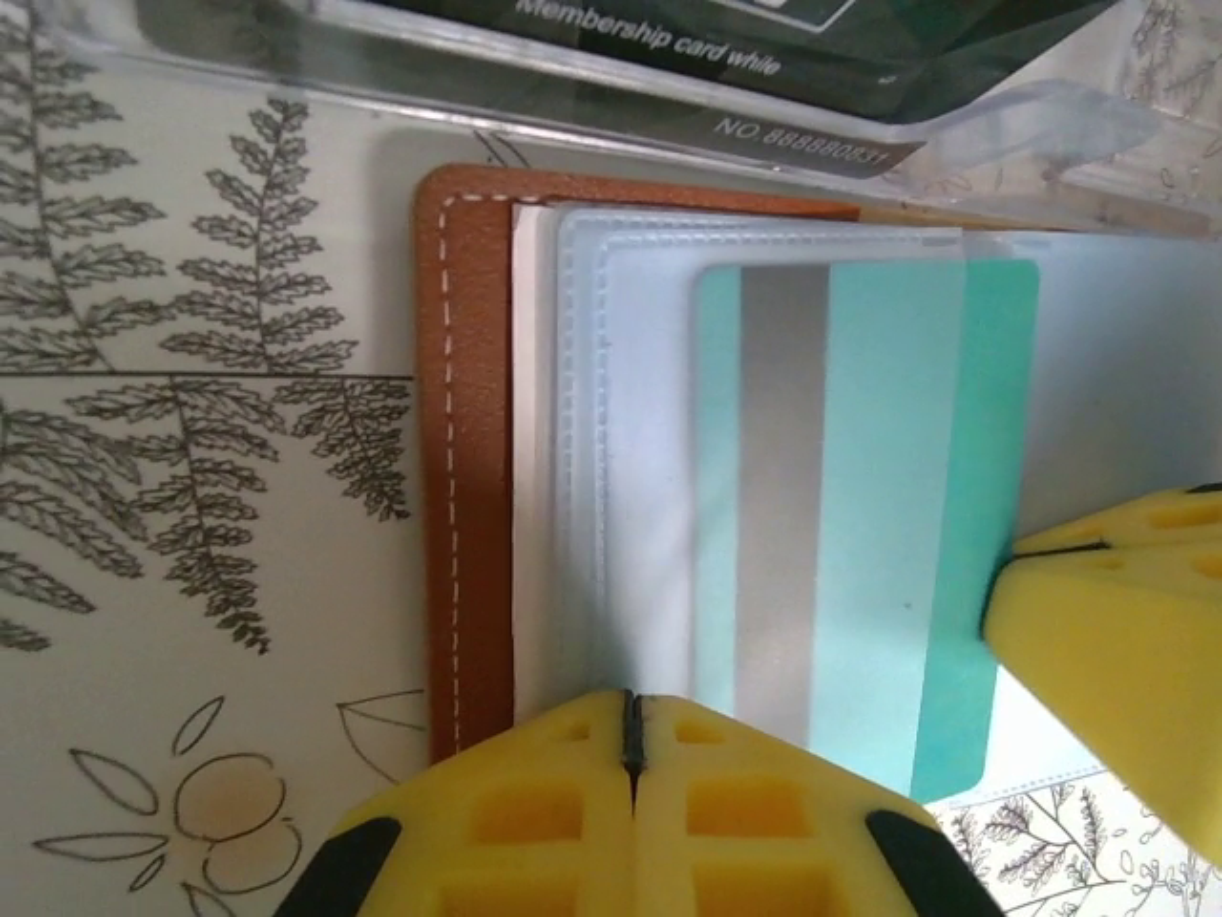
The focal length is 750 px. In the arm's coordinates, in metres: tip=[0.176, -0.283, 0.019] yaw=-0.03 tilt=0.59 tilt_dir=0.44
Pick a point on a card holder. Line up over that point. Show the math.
Card holder: pixel (468, 478)
Going straight down, the gripper lands at: (603, 706)
Offset right in the image ~ -0.019 m
Offset up in the image ~ 0.035 m
Image right, in the arm's axes = (cos(yaw), sin(yaw)) = (cos(-0.03), sin(-0.03)) = (1.000, -0.030)
Image up, in the arm's axes = (-sin(yaw), cos(yaw)) = (0.030, 1.000)
Move = offset right * image right + offset up * image up = -0.019 * (1.000, -0.030) + 0.035 * (0.030, 1.000) = (-0.018, 0.036) m
New position = tip + move = (0.176, -0.283) + (-0.018, 0.036) = (0.158, -0.247) m
Distance to move = sqrt((-0.018)**2 + 0.036**2) = 0.040 m
Already lined up (within 0.02 m)? 0.040 >= 0.02, so no
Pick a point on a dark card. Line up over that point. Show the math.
Dark card: pixel (802, 39)
Going straight down, the gripper lands at: (603, 706)
Offset right in the image ~ 0.012 m
Offset up in the image ~ 0.078 m
Image right, in the arm's axes = (cos(yaw), sin(yaw)) = (cos(-0.03), sin(-0.03)) = (1.000, -0.030)
Image up, in the arm's axes = (-sin(yaw), cos(yaw)) = (0.030, 1.000)
Move = offset right * image right + offset up * image up = 0.012 * (1.000, -0.030) + 0.078 * (0.030, 1.000) = (0.014, 0.078) m
New position = tip + move = (0.176, -0.283) + (0.014, 0.078) = (0.190, -0.205) m
Distance to move = sqrt(0.014**2 + 0.078**2) = 0.079 m
Already lined up (within 0.02 m)? 0.079 >= 0.02, so no
